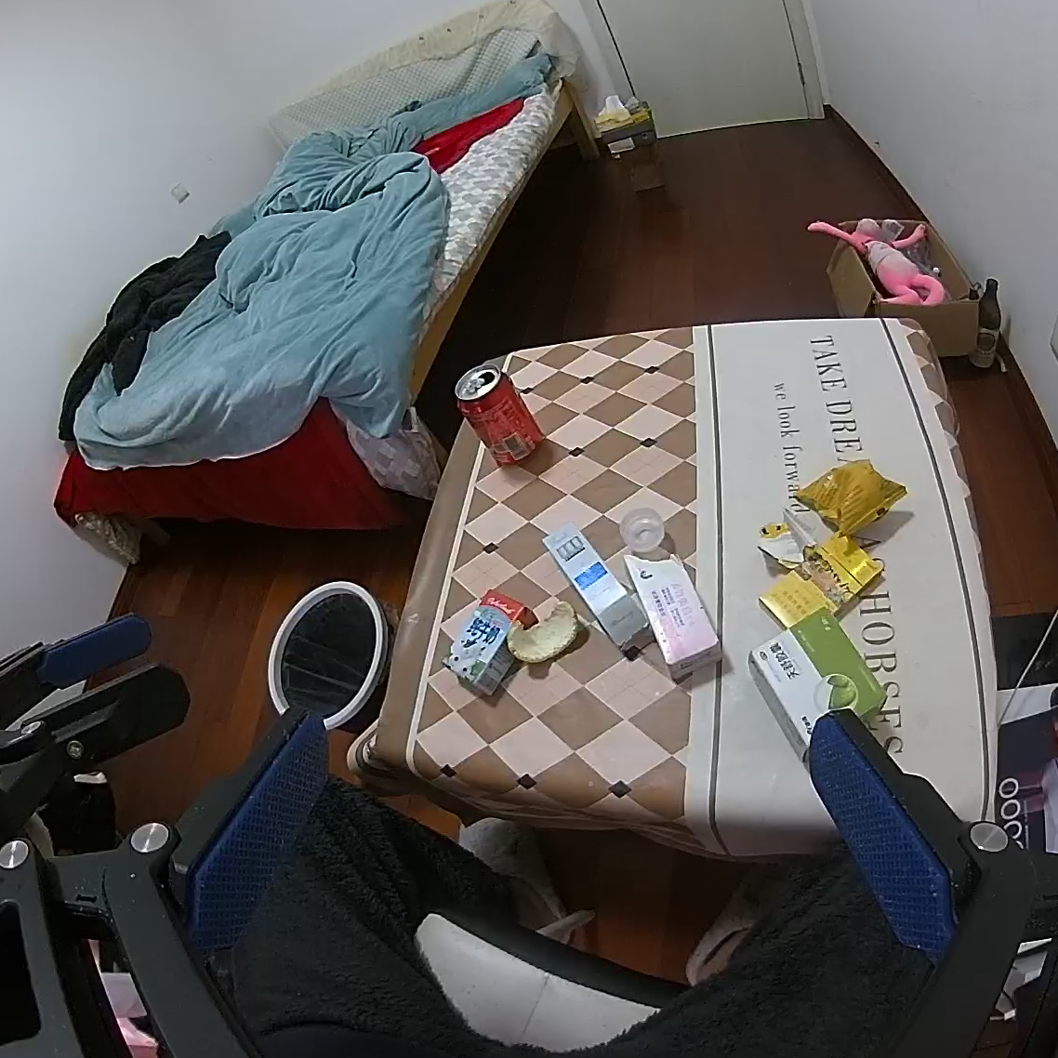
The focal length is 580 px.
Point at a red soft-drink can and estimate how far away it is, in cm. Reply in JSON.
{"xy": [488, 397], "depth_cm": 58.4}
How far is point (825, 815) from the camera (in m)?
0.373
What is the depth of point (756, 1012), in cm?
26.2
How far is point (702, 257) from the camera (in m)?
1.520
